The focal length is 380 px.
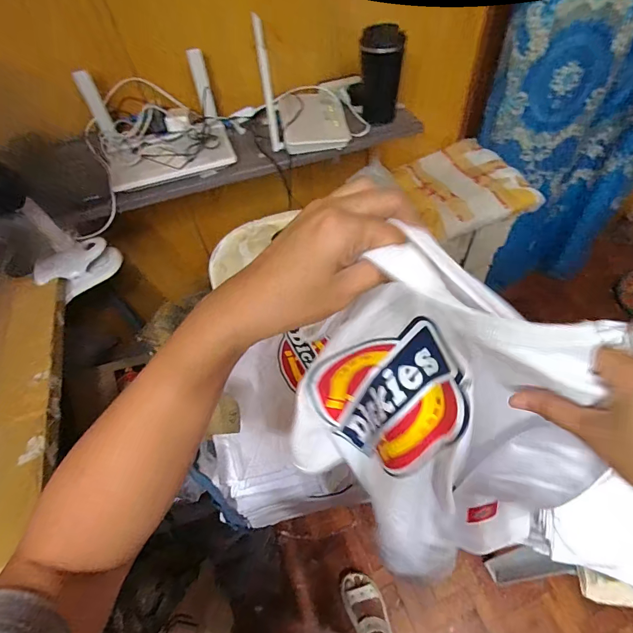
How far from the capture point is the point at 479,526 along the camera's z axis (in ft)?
1.479

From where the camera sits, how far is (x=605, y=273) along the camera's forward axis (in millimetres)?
1759

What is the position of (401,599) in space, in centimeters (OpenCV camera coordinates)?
(23.8, 78.8, 104.5)

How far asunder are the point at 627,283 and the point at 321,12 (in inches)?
62.23

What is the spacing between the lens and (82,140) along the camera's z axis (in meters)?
0.710

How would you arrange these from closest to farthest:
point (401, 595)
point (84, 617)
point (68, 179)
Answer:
point (84, 617)
point (68, 179)
point (401, 595)

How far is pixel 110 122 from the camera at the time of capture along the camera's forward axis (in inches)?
28.72

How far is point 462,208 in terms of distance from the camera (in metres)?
0.928

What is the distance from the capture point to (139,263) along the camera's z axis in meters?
0.980

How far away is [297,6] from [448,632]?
1.530m

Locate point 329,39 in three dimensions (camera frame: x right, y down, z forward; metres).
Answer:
(0.027, -0.588, 0.799)

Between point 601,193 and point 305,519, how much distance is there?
159.2cm

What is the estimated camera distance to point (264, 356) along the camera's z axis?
2.647 ft

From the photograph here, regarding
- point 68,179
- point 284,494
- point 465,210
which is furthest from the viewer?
point 465,210

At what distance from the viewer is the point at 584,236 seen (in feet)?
5.169

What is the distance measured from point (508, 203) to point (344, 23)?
22.31 inches

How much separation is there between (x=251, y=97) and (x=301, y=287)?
2.880 feet

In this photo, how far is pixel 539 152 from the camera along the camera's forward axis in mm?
1158

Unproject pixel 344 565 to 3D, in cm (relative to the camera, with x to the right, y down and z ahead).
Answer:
(8.4, 75.5, 113.8)

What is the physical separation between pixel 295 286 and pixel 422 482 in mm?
268

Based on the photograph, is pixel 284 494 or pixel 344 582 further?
pixel 344 582

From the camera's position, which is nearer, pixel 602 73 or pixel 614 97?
pixel 602 73

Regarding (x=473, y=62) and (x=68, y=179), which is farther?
(x=473, y=62)
